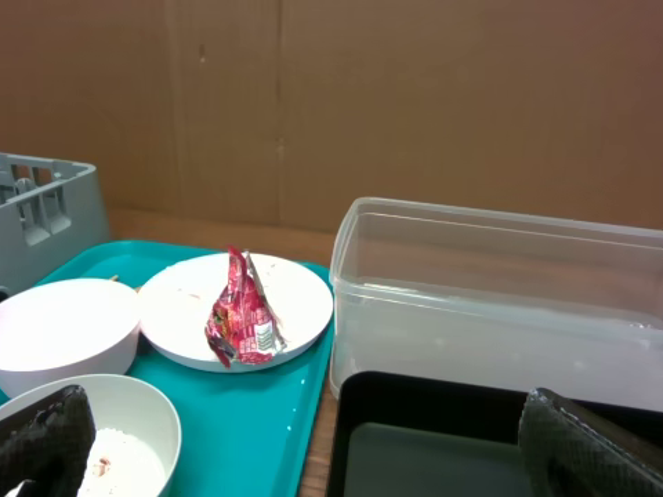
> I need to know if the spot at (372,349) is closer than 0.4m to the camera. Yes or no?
Yes
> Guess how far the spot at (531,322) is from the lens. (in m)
Relative to the camera, the spot at (531,322) sits at a depth of 0.285m.
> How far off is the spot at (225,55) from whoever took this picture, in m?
The spot at (225,55) lies at roughly 0.549m from the camera.
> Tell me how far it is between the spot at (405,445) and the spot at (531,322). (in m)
The actual distance between the spot at (405,445) and the spot at (531,322) is close to 0.118m.
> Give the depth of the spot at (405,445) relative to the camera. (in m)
From the viewpoint of this photo, the spot at (405,445) is 0.310m away.
